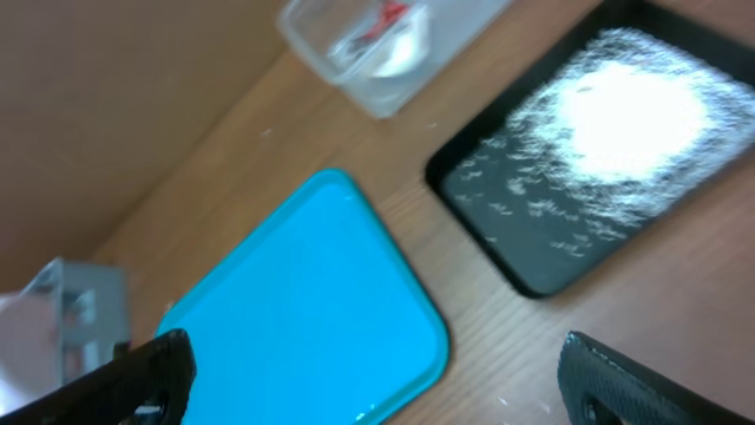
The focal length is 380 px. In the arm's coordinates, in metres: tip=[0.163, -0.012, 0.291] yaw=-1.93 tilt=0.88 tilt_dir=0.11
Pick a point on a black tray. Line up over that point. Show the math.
Black tray: pixel (540, 272)
Going straight down, the gripper lands at: (536, 346)
Gap right in the image ≈ 0.011 m
Gap up in the image ≈ 0.067 m
Image right, in the arm's axes = (cos(yaw), sin(yaw)) = (cos(-1.93), sin(-1.93)) = (-0.352, -0.936)
Image up, in the arm's axes = (-sin(yaw), cos(yaw)) = (0.936, -0.352)
Move = gap right × image right + gap up × image up = 0.011 × (-0.352, -0.936) + 0.067 × (0.936, -0.352) = (0.059, -0.034) m
Goal = tip + move = (0.163, -0.012) + (0.059, -0.034) = (0.222, -0.046) m
Distance to move = √(0.059² + (-0.034)²) = 0.068 m
Lined up before moving (within 0.02 m)? 0.068 ≥ 0.02, so no
